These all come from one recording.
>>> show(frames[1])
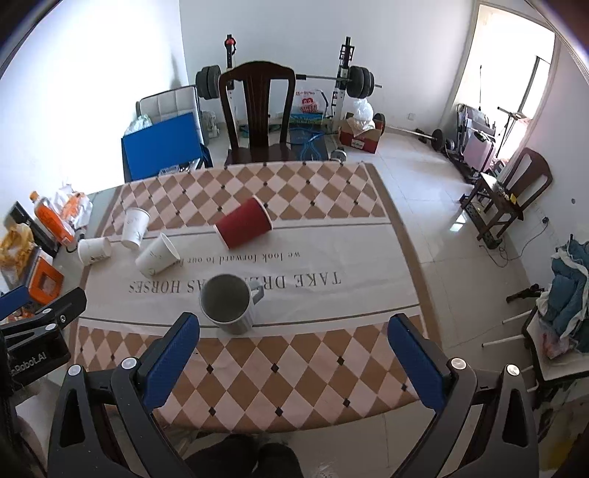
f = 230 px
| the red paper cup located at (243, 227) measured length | 10.9 cm |
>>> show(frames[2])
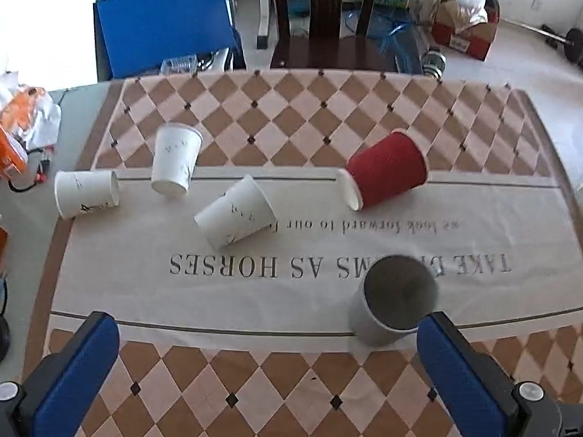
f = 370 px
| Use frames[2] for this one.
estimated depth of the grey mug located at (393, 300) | 40.3 cm |
